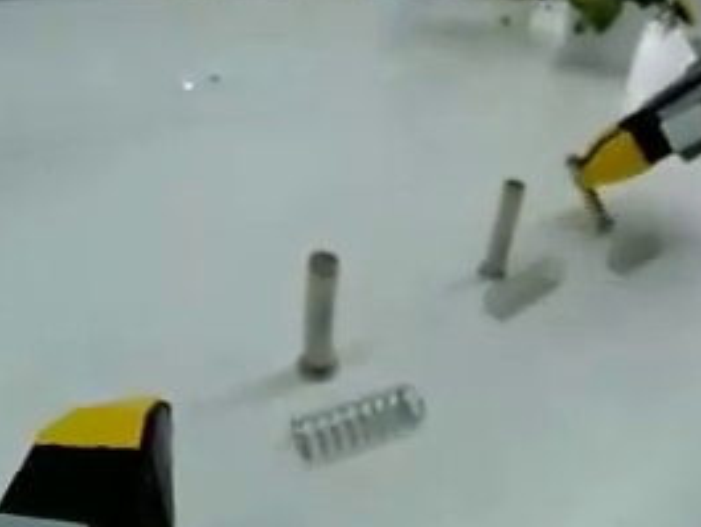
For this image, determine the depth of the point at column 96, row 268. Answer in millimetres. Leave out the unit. 282
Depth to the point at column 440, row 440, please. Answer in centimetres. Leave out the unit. 21.7
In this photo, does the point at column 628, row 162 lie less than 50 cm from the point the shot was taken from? Yes
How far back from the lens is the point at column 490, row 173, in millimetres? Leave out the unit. 431
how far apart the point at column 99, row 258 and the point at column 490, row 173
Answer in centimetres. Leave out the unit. 29.7
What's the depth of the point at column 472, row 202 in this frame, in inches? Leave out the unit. 15.1
